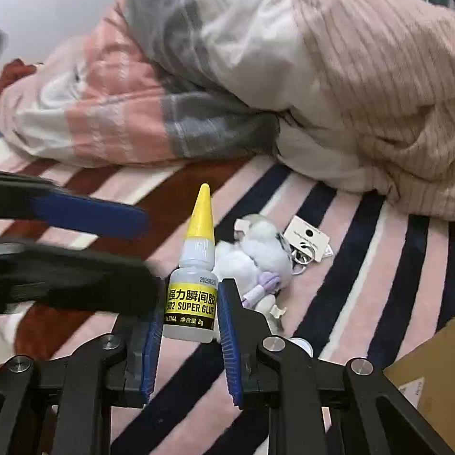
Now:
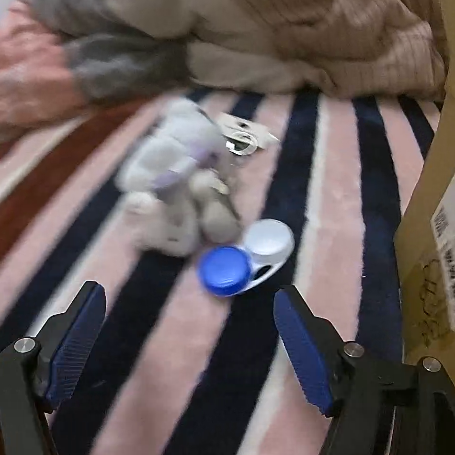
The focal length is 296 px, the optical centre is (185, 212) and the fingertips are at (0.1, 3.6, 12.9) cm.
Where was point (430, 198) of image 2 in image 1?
[401, 376]
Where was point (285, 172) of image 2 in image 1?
[329, 290]
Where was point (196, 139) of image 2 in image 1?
[269, 266]
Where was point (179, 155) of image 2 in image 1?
[253, 277]
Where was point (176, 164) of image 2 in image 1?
[249, 291]
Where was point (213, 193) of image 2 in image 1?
[270, 316]
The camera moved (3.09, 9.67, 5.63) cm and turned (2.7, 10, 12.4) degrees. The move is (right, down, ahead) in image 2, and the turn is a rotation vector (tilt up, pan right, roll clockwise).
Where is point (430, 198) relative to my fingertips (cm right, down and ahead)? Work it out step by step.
Match in image 1: (401, 376)
Lens distortion: too large to triangulate
Estimated depth ≈ 10.9 cm
Right of the camera ≈ 12.1 cm
Down from the camera ≈ -0.7 cm
Offset = (right, down, depth) − fingertips = (12.1, -0.7, 10.9) − (0.1, 3.6, 12.9) = (12.0, -4.3, -2.0) cm
Between the fingers? no
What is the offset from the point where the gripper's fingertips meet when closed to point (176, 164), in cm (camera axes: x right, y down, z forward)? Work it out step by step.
Match in image 1: (249, 291)
Lens distortion: small
With the camera's turn undone = (249, 291) rotated by (-2.7, -10, -12.4) degrees = (214, 294)
Disparity in y = 294 − 164 = 130 px
Pixels from centre = 294 − 212 = 82 px
Depth = (focal length × move down − pixels from centre × move ahead) ÷ disparity = (296 × 9.67 − 82 × 5.63) ÷ 130 = (2862.32 − 461.66) ÷ 130 = 2400.66 ÷ 130 = 18.5 cm
Right of the camera = (x − centre x) × depth ÷ focal length = (176 − 185) × 18.5 ÷ 296 = -0.6 cm
Down from the camera = (y − centre y) × depth ÷ focal length = (164 − 212) × 18.5 ÷ 296 = -3.0 cm
Offset = (right, down, depth) − fingertips = (-0.6, -3.0, 18.5) − (0.1, 3.6, 12.9) = (-0.7, -6.6, 5.6) cm
Between the fingers? no
